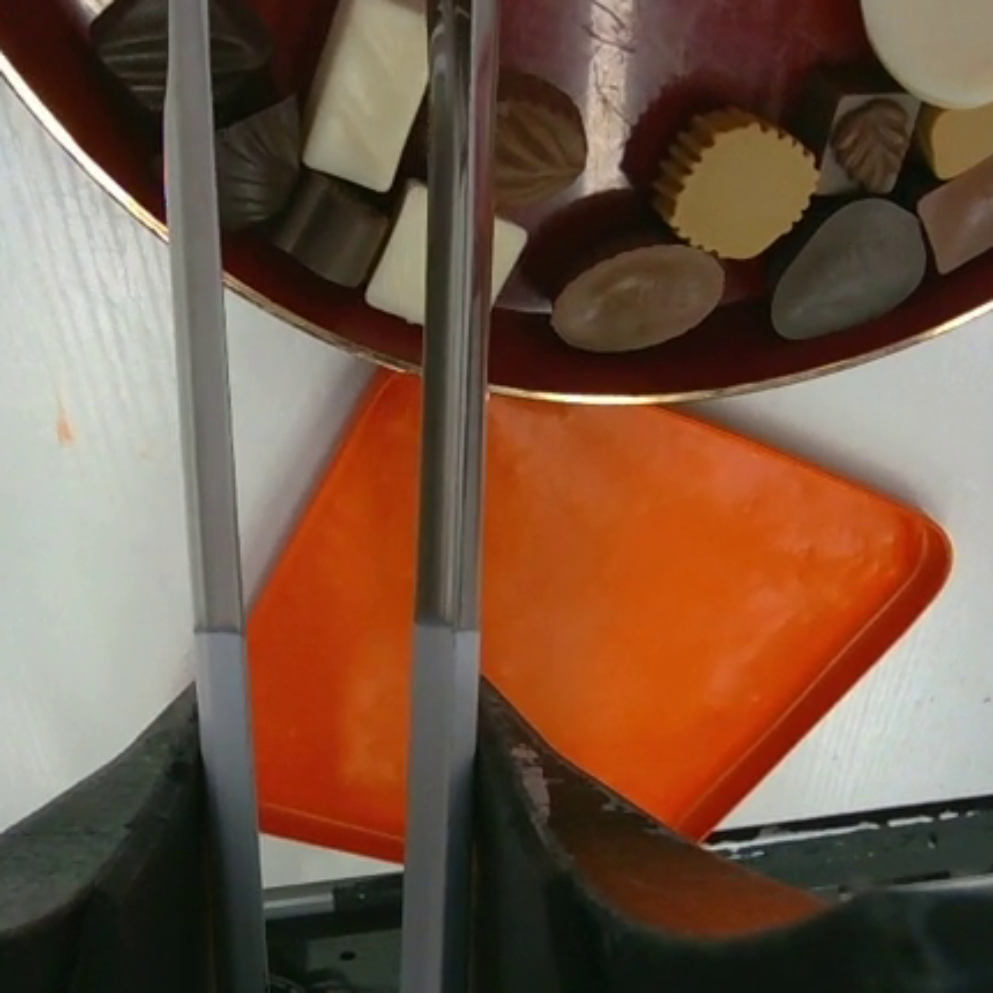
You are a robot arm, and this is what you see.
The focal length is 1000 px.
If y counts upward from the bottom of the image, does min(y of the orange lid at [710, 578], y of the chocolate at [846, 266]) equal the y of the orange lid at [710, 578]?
yes
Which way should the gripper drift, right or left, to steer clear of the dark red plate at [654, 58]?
left
